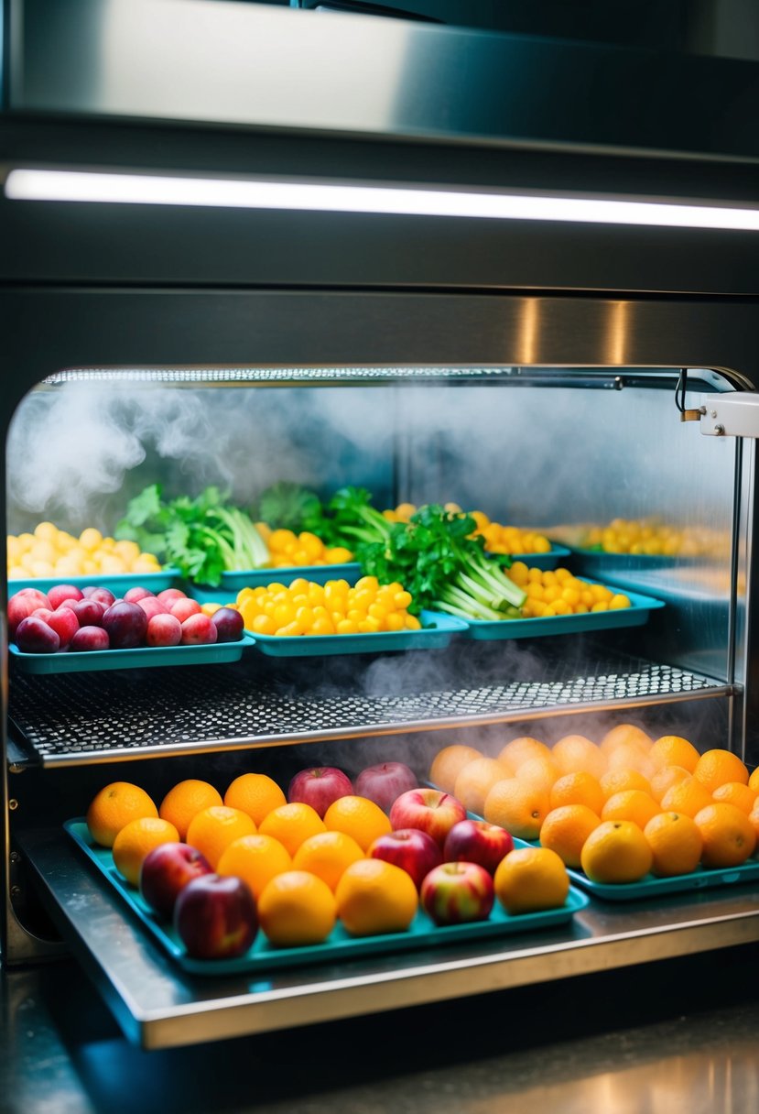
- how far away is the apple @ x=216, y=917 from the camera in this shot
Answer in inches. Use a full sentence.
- In this image, the depth of the apple @ x=216, y=917 is roughly 65.8 inches.
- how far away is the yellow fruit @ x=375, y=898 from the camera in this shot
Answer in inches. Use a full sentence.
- In this image, the depth of the yellow fruit @ x=375, y=898 is roughly 68.2 inches.
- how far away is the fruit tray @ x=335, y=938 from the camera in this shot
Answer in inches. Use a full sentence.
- In this image, the depth of the fruit tray @ x=335, y=938 is roughly 69.0 inches.
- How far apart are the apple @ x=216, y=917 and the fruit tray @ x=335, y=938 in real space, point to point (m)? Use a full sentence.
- The actual distance between the apple @ x=216, y=917 and the fruit tray @ x=335, y=938 is close to 0.133 metres.
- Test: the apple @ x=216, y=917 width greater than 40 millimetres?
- Yes.
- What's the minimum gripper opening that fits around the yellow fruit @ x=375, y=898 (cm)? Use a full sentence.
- The true width of the yellow fruit @ x=375, y=898 is 7.4 centimetres.
